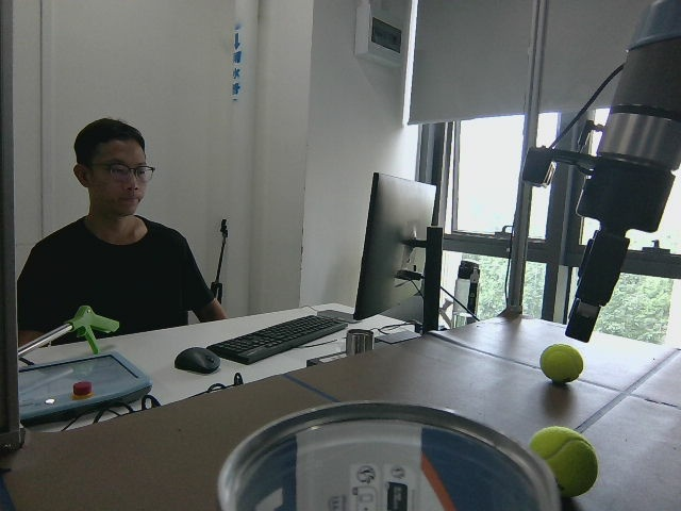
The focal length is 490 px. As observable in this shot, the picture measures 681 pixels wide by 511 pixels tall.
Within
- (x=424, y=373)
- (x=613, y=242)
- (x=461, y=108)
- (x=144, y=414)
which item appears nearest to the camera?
(x=613, y=242)

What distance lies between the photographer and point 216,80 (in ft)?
8.968

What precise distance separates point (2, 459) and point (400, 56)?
8.807ft

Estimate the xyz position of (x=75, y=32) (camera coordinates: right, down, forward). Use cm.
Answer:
(-122.0, -103.6, 226.0)

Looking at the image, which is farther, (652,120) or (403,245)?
(403,245)

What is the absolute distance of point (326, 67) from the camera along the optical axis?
2422mm

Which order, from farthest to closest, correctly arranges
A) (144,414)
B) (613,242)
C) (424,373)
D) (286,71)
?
(286,71) > (424,373) > (144,414) > (613,242)

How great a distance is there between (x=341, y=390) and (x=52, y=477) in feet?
1.292

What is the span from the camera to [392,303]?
1224 millimetres

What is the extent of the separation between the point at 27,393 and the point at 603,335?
1.215 m

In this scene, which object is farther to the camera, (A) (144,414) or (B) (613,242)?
(A) (144,414)

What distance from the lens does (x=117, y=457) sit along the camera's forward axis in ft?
1.740

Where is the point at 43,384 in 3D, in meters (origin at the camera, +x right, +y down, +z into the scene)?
(-0.544, 0.231, 0.901)

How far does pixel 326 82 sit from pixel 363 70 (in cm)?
28.8

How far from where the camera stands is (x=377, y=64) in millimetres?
2677

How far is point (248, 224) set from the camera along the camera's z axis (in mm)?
2705

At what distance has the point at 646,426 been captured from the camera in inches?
26.85

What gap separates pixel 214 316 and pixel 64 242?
0.513 meters

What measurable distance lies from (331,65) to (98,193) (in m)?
1.454

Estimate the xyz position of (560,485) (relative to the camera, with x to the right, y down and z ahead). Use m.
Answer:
(0.217, 0.225, 0.488)

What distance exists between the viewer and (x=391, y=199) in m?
1.110

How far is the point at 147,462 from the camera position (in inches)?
20.64

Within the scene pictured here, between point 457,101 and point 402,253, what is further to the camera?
point 457,101
